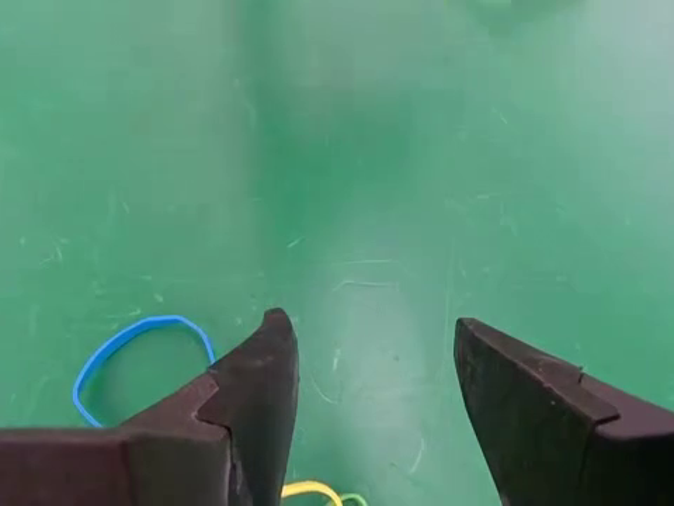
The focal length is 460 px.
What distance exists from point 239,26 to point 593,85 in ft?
0.765

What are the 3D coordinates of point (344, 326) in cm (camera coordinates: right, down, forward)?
(0.4, 3.3, 20.4)

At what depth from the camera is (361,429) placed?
185mm

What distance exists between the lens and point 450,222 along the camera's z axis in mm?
236

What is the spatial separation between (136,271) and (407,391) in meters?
0.131

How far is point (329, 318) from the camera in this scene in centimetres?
20.5

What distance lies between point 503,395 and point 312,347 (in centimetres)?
12.4

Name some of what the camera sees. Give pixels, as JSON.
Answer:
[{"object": "blue rubber band", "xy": [142, 361]}, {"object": "yellow band", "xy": [312, 494]}]

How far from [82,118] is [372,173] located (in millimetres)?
157

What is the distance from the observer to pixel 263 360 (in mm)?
79

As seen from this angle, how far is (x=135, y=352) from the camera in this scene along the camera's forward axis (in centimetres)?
18.9

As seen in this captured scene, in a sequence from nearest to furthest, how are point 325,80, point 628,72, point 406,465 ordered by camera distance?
point 406,465 → point 325,80 → point 628,72

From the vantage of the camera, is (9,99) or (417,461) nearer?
(417,461)

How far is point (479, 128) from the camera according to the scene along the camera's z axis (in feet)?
0.882

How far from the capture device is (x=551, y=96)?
28.9 cm

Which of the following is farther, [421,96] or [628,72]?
[628,72]

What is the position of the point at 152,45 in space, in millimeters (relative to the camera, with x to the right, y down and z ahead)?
(-110, -123, 270)

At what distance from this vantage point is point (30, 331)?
0.188m
